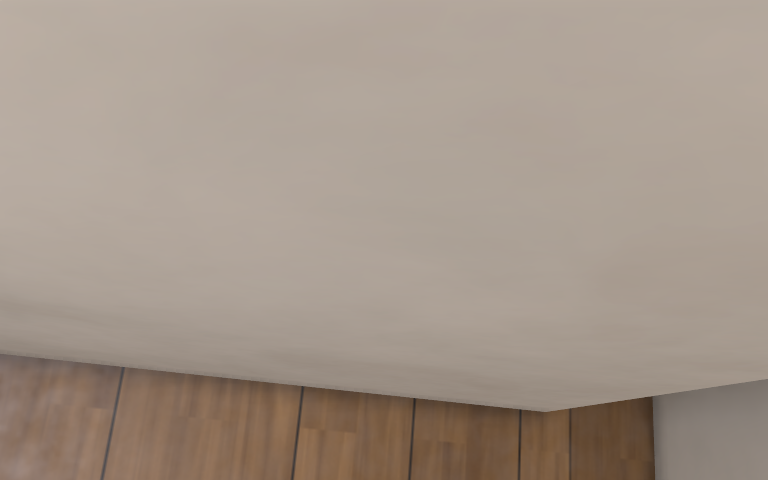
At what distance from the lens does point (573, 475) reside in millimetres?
1306

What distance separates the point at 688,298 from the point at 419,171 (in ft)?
0.890

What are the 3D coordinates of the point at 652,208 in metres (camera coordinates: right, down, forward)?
(0.132, -0.015, 0.354)

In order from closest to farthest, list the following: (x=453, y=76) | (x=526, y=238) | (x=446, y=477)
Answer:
(x=453, y=76), (x=526, y=238), (x=446, y=477)

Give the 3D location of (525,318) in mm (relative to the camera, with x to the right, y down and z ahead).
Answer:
(119, 66, 608)

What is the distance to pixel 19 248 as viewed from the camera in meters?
0.525

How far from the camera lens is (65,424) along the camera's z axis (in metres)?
1.149

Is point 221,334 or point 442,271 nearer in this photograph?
point 442,271

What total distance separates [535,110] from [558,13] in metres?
0.060

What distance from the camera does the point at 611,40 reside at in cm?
22.6

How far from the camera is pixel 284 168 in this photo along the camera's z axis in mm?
344

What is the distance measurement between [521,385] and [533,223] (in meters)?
0.667

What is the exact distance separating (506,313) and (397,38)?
0.395m

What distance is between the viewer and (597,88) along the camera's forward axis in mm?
254

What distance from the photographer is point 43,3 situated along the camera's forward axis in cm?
23.2

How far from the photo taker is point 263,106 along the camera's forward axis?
0.287 meters

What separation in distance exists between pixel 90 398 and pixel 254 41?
3.514 ft

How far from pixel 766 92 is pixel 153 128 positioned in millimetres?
241

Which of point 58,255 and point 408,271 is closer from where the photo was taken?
point 408,271

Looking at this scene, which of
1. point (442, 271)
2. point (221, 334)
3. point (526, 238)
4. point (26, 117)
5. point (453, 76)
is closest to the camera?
point (453, 76)

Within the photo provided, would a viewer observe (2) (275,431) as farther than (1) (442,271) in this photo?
Yes

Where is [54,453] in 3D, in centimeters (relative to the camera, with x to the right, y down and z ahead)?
(-51.8, 33.6, 113.4)

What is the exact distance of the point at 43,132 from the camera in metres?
0.328
